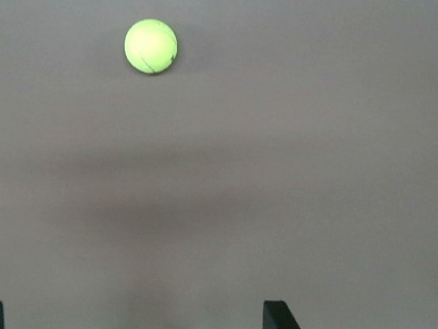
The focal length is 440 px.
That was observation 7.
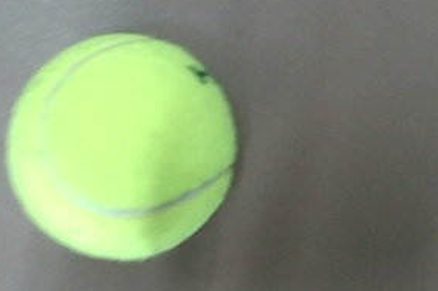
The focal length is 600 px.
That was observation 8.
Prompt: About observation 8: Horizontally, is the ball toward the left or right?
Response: left

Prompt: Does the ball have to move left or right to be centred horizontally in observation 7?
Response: right

